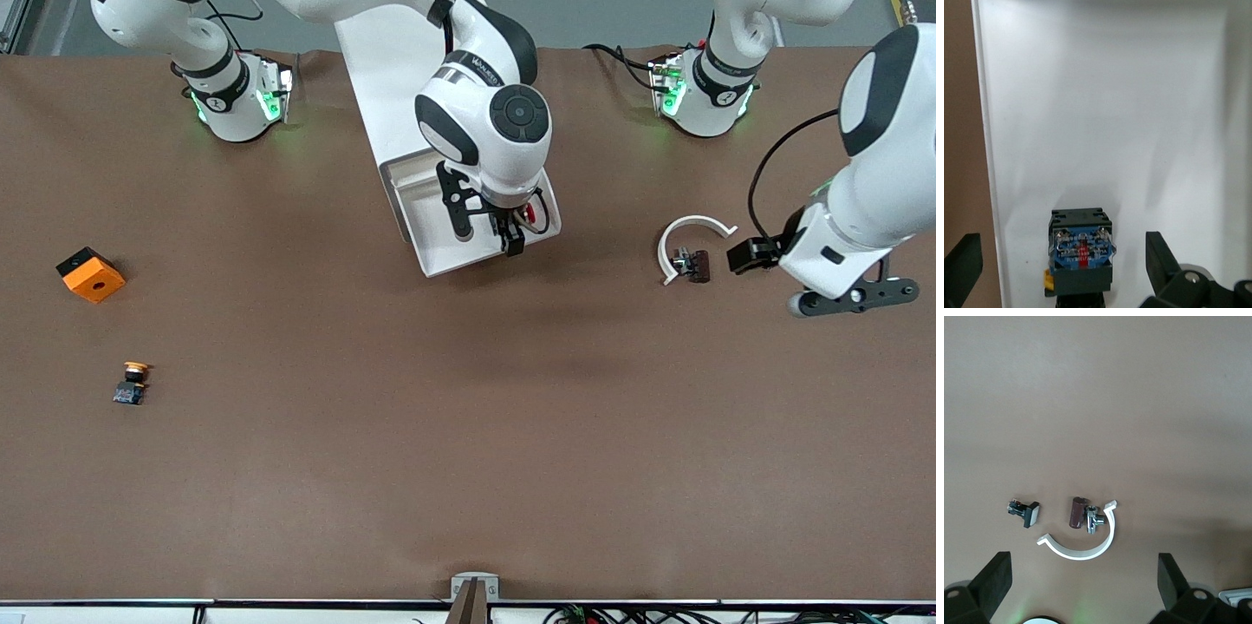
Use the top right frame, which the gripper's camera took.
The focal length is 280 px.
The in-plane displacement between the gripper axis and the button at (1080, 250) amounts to 1.0 centimetres right and 0.3 centimetres down.
